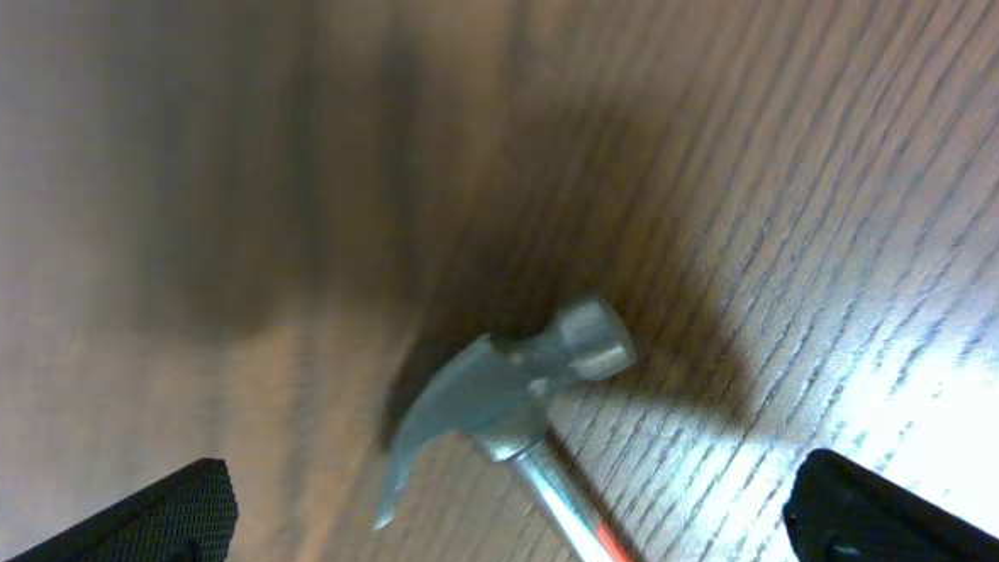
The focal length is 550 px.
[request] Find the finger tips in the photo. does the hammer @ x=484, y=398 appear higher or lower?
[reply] higher
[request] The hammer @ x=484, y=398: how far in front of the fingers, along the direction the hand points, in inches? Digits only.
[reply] 0.9
